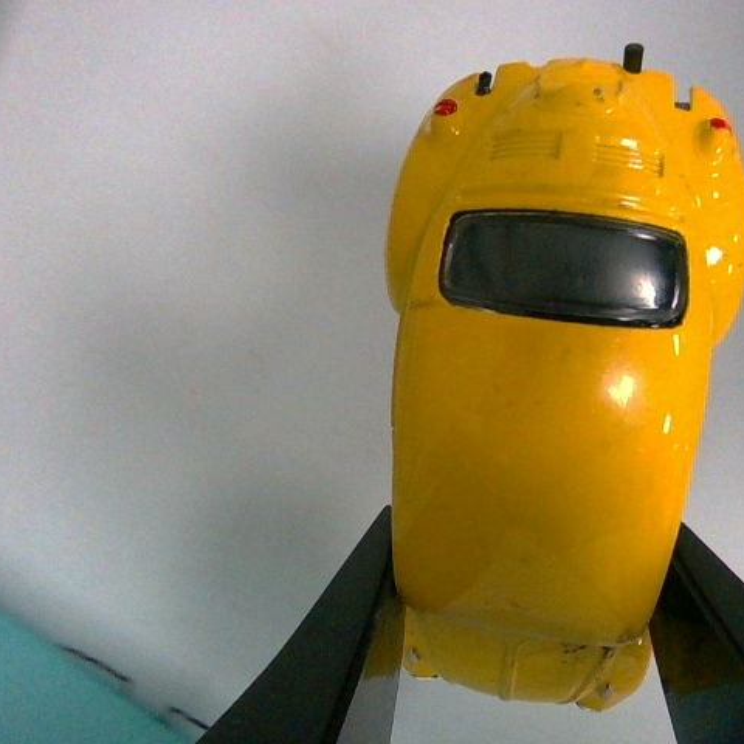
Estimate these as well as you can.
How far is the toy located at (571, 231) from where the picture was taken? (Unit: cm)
7.0 centimetres.
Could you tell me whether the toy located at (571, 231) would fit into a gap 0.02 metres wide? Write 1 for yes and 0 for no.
0
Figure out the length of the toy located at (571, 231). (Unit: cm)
About 8.9 centimetres, I think.
